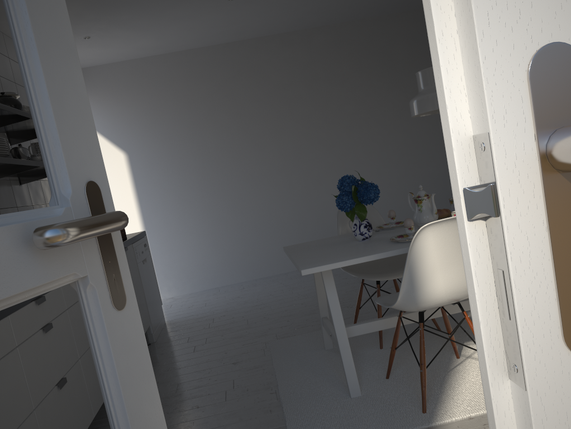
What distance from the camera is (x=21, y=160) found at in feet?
8.73

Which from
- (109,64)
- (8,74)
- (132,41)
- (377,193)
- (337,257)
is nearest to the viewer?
(337,257)

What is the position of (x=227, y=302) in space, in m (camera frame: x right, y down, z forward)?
(-0.56, 0.84, 4.71)

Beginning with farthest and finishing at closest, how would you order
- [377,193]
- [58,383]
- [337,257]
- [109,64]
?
[109,64]
[377,193]
[337,257]
[58,383]

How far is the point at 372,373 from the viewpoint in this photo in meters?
2.50

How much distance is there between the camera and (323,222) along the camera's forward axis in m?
5.59

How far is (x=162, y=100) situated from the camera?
5.33 metres

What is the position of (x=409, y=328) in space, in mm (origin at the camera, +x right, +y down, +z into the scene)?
(767, 707, 3045)

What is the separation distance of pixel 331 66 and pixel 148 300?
322cm

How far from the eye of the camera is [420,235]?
193cm

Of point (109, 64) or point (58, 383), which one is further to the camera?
point (109, 64)

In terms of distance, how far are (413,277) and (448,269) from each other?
14cm

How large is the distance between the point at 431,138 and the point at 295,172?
1591 millimetres

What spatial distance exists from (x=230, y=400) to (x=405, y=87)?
165 inches

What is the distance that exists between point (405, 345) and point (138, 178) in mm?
3607

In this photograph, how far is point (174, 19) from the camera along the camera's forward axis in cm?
435

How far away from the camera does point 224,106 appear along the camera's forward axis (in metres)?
5.40

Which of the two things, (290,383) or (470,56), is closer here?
(470,56)

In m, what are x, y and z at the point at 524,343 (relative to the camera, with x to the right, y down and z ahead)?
(0.17, 0.09, 0.34)

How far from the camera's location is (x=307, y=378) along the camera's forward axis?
2.60 metres

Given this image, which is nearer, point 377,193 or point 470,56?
point 470,56

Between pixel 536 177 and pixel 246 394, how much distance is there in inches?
97.1

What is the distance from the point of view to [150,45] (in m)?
4.94
